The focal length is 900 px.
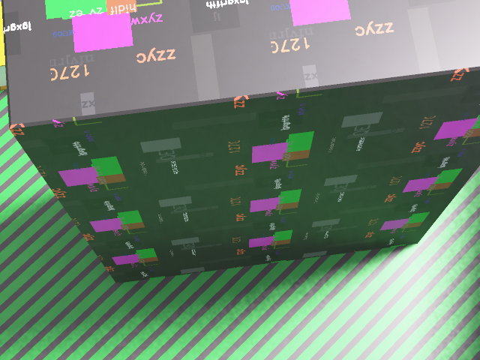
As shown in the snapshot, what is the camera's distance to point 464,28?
0.831ft

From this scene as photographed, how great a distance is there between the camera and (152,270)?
1.435ft

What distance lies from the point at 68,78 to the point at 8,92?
17 millimetres

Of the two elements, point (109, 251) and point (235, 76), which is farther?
point (109, 251)

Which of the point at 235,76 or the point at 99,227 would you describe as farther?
the point at 99,227

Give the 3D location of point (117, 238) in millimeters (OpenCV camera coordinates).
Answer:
(-50, 24, 370)

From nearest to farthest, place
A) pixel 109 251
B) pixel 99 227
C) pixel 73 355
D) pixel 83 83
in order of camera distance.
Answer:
pixel 83 83
pixel 99 227
pixel 109 251
pixel 73 355

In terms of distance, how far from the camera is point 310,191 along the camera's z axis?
34.3 cm

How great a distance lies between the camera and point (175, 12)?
255 millimetres

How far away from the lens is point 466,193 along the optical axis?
0.470 m

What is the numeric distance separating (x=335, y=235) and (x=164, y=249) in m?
0.080

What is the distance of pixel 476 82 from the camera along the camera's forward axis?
259 mm

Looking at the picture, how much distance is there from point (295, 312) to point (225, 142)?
0.192 m

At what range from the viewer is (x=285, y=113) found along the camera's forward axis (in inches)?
10.32

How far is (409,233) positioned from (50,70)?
23.7 cm

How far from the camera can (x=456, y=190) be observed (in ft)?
1.214

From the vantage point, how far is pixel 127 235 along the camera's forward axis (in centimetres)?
36.8

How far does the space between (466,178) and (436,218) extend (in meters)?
0.062

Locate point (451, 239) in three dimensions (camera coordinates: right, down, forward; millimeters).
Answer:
(109, 31, 462)

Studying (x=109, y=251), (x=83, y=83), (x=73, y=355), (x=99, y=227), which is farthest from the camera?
(x=73, y=355)

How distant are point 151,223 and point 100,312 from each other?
4.45 inches

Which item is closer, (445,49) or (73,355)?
(445,49)

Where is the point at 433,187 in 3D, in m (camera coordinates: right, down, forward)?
(0.078, 0.003, 0.361)
